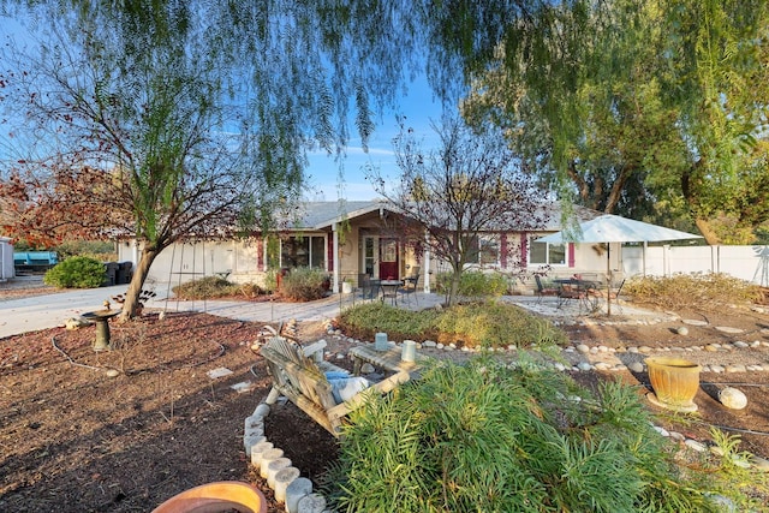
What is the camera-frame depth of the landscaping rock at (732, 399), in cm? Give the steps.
Edges: (718, 398), (747, 398)
Physical span parallel to the image plane ≈ 31.8 cm
Apparent span = 747 - 718 = 29 px
Focal length ≈ 400 px
Distance from the camera = focal length × physical span / apparent span = 400 × 31.8 / 29 = 438.6 cm
